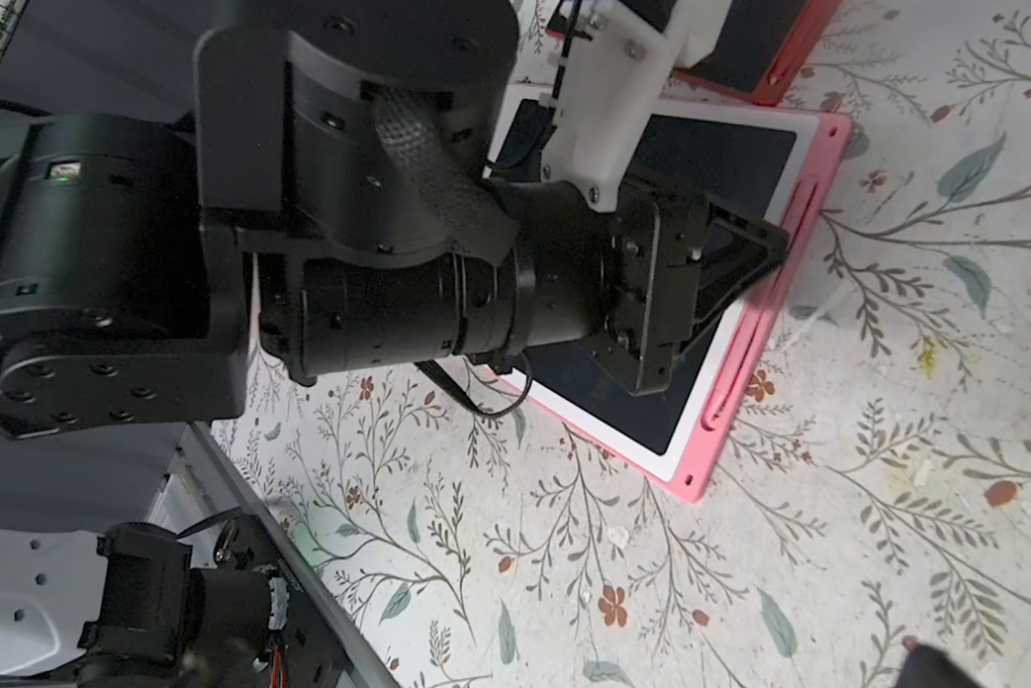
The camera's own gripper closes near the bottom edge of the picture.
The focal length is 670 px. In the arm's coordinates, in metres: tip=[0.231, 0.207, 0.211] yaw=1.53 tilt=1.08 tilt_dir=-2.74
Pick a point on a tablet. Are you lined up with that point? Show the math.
Tablet: at (758, 155)
Spot straight below the gripper: (936, 675)
Offset right in the picture ≈ -0.036 m
Offset up in the picture ≈ 0.222 m
Picture right, in the arm's axes = (cos(yaw), sin(yaw)) = (cos(1.53), sin(1.53)) = (0.041, 0.999)
Picture up, in the arm's axes = (-sin(yaw), cos(yaw)) = (-0.999, 0.041)
Move = offset right × picture right + offset up × picture up = -0.036 × (0.041, 0.999) + 0.222 × (-0.999, 0.041) = (-0.223, -0.027) m
New position = tip + move = (0.231, 0.207) + (-0.223, -0.027) = (0.008, 0.180) m
Distance to move = √((-0.223)² + (-0.027)²) = 0.225 m
Lined up (within 0.02 m)? 0.225 ≥ 0.02, so no
